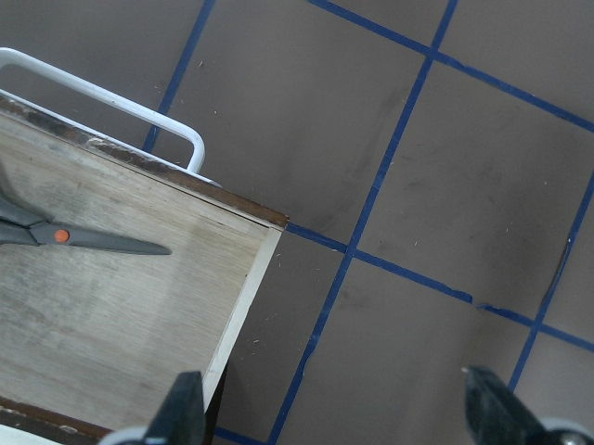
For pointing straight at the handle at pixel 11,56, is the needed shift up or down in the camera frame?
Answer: Up
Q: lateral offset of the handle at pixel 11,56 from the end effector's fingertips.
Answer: 0.216 metres left
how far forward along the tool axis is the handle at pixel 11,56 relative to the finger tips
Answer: 0.156 metres
